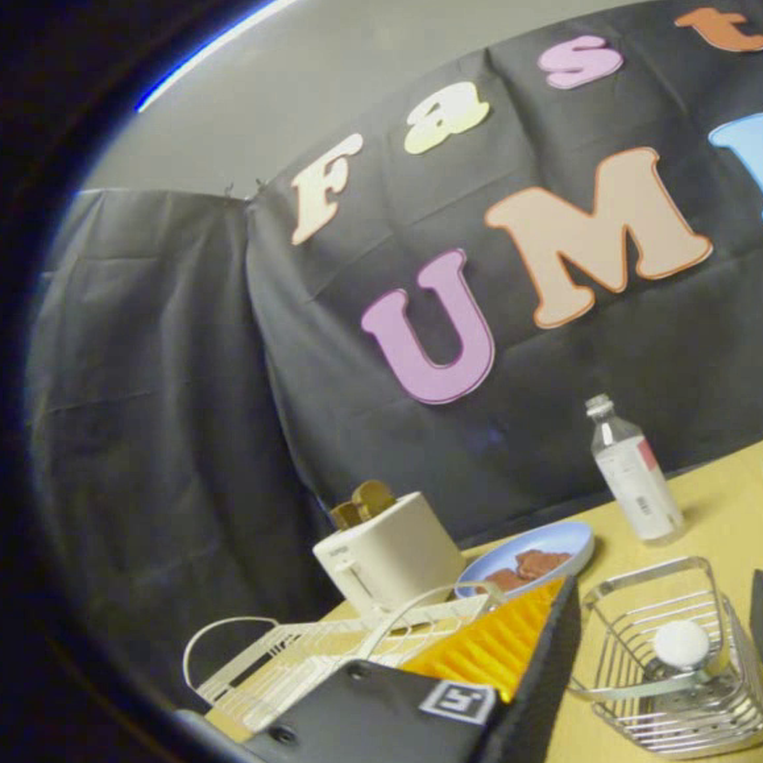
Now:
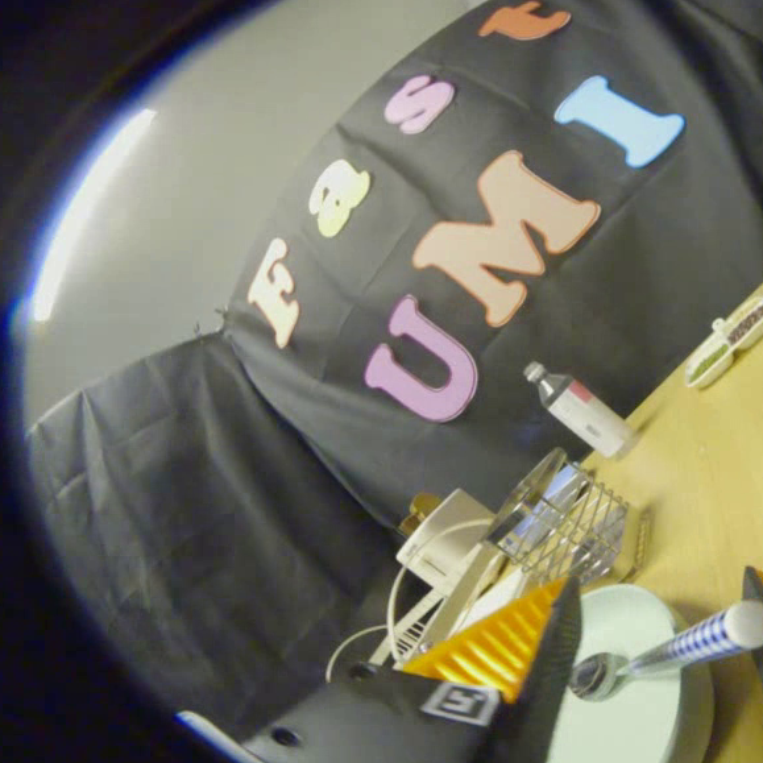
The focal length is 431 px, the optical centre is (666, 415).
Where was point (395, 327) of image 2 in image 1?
[426, 277]
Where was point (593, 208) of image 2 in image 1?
[705, 247]
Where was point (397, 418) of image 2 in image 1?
[374, 375]
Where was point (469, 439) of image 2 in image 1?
[446, 435]
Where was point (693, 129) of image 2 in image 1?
out of view
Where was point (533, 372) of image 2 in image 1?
[597, 407]
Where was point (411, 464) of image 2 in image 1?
[367, 433]
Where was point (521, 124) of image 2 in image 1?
[672, 127]
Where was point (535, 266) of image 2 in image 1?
[615, 281]
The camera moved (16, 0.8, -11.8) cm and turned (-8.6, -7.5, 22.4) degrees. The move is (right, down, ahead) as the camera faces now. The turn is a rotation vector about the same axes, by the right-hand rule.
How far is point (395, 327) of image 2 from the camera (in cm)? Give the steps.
In image 1: (426, 277)
Lens distortion: too large to triangulate
Depth by eye ~ 91.9 cm
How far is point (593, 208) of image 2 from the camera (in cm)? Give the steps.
In image 1: (705, 247)
Lens distortion: too large to triangulate
Depth by eye ~ 80.9 cm
